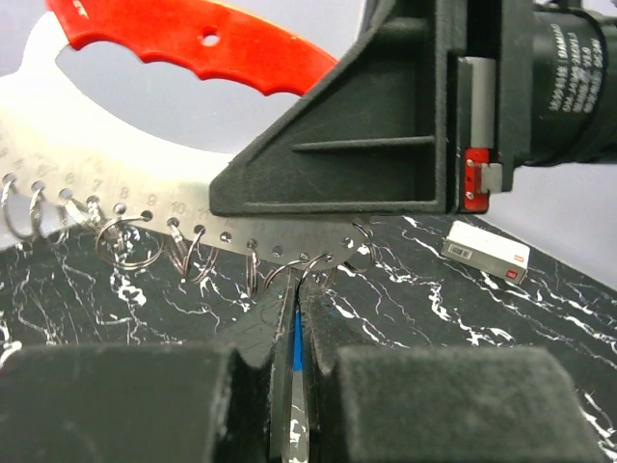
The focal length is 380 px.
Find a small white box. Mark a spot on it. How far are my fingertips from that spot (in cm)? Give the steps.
Where the fingertips would meet: pixel (296, 282), depth ≈ 14.9 cm
Small white box: pixel (472, 246), depth ≈ 54.6 cm
Ahead = object depth − fingertip depth = 54.6 − 14.9 = 39.7 cm
Right of the fingertips ≈ 25.0 cm
Down from the fingertips ≈ -0.1 cm
Distance = √(ahead² + right² + down²) = √(39.7² + 25.0² + (-0.1)²) = 46.9 cm
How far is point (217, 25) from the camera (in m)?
0.137
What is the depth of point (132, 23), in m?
0.135
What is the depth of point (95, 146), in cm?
13.3
